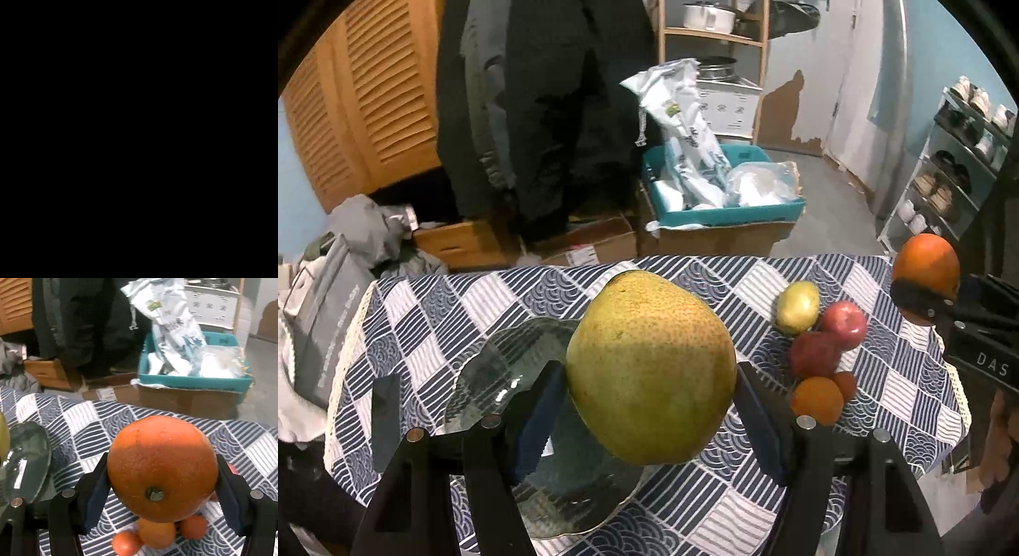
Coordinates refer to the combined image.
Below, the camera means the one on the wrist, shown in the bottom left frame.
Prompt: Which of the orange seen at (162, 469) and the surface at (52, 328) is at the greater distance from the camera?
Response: the surface at (52, 328)

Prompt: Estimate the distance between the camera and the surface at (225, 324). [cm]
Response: 62.2 centimetres

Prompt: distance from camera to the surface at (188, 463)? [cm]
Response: 7.9 centimetres

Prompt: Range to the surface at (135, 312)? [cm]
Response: 48.6 centimetres

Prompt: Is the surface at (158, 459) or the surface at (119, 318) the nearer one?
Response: the surface at (158, 459)

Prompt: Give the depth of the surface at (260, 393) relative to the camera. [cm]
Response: 90.9 centimetres

